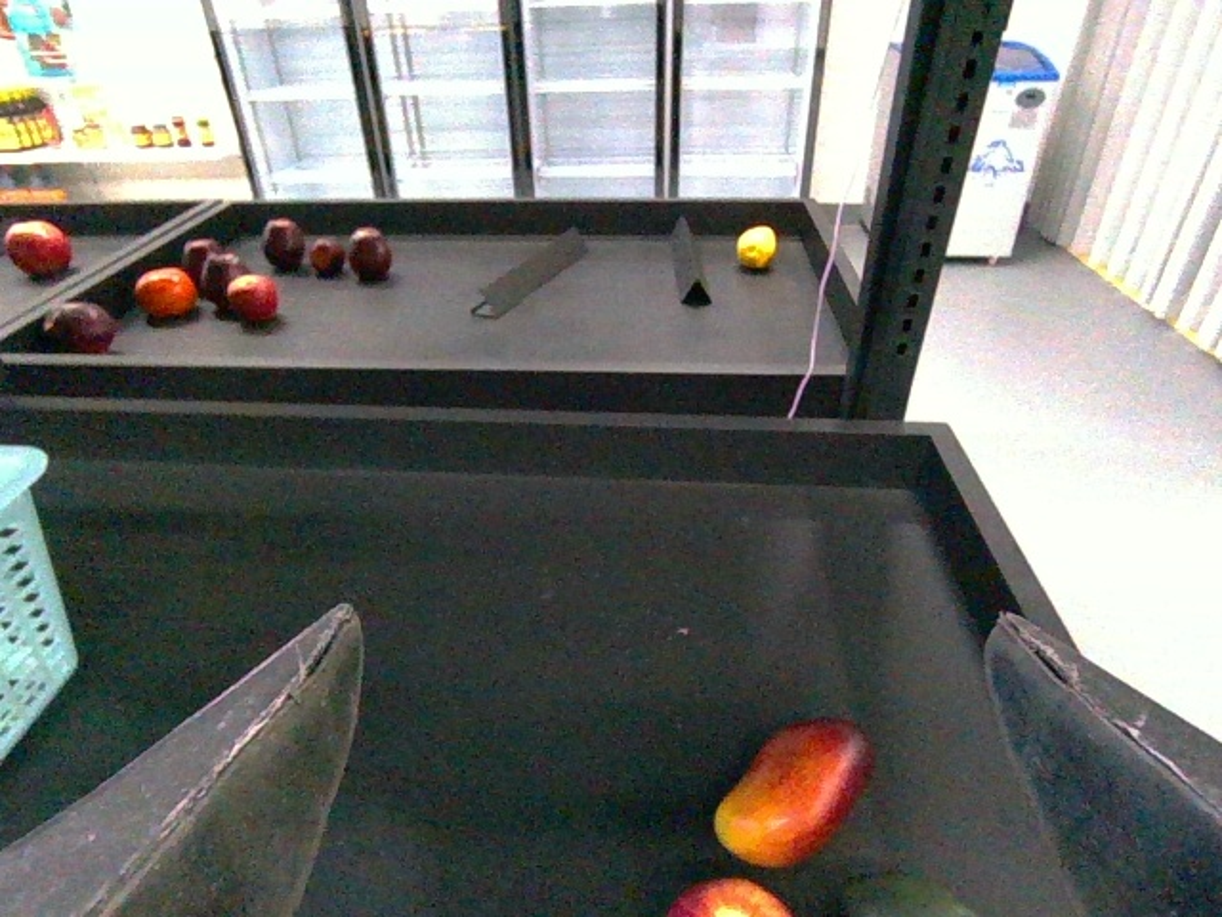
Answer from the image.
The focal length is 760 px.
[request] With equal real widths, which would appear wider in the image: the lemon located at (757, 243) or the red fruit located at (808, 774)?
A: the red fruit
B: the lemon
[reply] A
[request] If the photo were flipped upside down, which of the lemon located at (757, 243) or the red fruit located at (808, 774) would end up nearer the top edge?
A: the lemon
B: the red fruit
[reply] B
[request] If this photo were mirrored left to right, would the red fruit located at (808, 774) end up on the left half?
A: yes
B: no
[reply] A
